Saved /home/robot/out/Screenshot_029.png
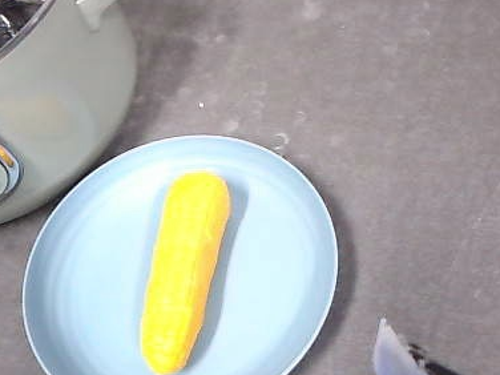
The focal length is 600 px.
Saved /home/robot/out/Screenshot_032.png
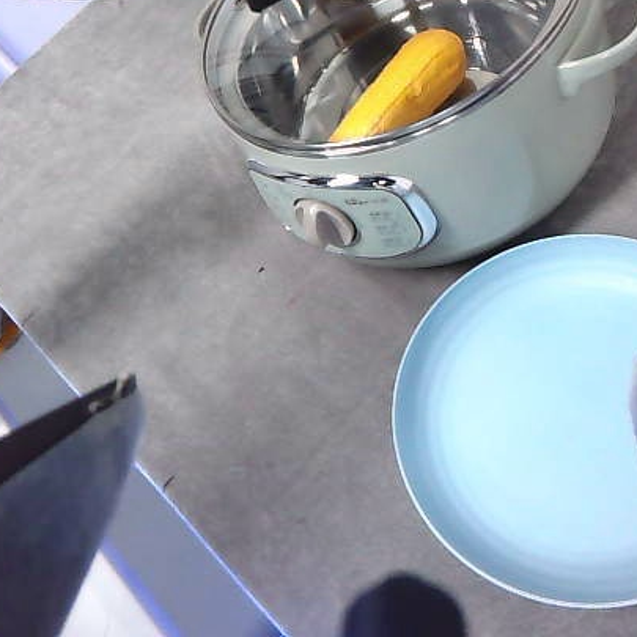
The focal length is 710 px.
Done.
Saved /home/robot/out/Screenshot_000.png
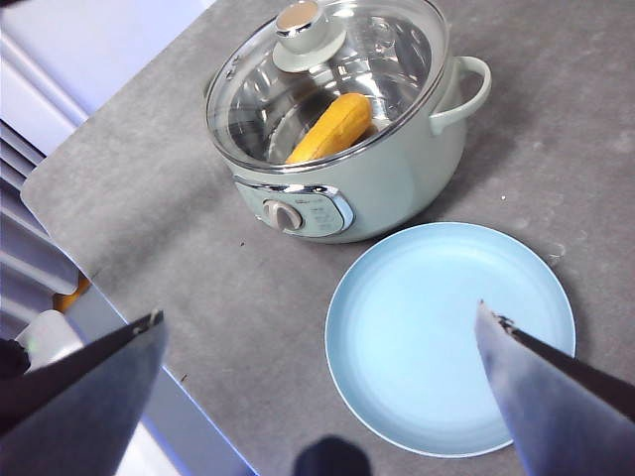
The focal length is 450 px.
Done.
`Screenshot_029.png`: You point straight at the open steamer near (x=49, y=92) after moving 0.076 m left and 0.022 m up.
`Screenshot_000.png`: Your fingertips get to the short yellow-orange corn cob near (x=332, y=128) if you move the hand 0.009 m right, 0.011 m up and 0.346 m forward.
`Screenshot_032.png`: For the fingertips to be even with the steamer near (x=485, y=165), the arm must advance 0.256 m.
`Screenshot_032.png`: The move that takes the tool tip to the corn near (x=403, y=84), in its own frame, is 0.008 m right, 0.012 m up and 0.346 m forward.
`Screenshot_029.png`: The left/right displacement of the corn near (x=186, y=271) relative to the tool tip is 0.008 m right.
